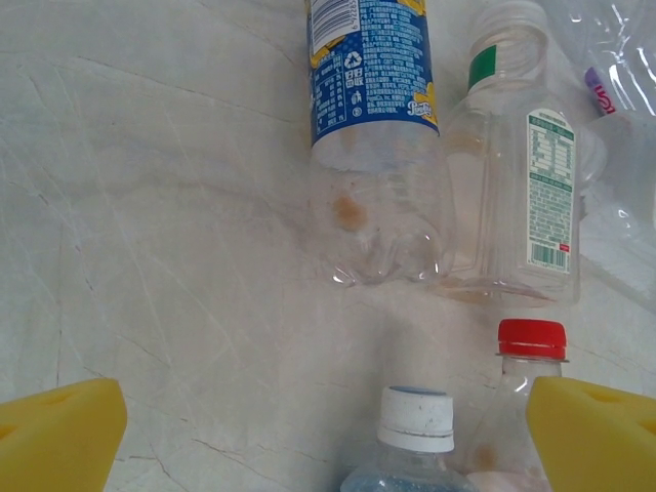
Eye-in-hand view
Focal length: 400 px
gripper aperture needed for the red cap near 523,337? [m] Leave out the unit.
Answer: 0.017
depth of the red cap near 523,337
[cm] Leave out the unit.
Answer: 18.8
